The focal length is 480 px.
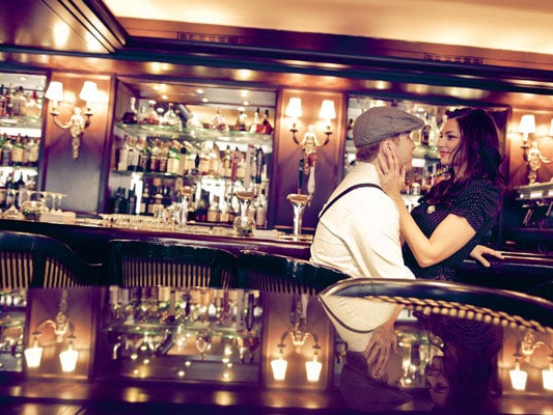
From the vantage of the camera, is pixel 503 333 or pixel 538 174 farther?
pixel 538 174

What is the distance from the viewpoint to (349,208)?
1.59m

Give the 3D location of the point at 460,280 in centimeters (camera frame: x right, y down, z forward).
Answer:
(105, 42, 273)

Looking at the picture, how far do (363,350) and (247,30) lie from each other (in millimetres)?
4750

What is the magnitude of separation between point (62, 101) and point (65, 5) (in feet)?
4.96

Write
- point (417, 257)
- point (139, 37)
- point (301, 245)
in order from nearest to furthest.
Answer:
1. point (417, 257)
2. point (301, 245)
3. point (139, 37)

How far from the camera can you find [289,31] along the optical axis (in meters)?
4.94

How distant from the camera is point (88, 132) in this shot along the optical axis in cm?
487

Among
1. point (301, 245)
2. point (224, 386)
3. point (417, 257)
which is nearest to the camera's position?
point (224, 386)

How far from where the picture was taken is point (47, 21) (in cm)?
388

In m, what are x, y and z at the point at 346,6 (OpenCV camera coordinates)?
(0.63, -1.83, 4.35)

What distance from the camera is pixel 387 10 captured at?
4382mm

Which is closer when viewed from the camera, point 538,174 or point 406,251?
point 406,251

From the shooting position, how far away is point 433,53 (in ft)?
16.3

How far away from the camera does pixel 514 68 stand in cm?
441

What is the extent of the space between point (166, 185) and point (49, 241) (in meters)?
3.56

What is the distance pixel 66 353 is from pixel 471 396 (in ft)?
1.41

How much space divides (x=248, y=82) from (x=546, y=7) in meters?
2.75

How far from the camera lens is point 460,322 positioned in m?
0.84

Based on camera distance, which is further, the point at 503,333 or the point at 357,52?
the point at 357,52

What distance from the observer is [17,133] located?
211 inches

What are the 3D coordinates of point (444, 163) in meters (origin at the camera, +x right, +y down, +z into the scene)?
(0.77, -0.20, 2.19)

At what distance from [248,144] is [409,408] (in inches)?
196
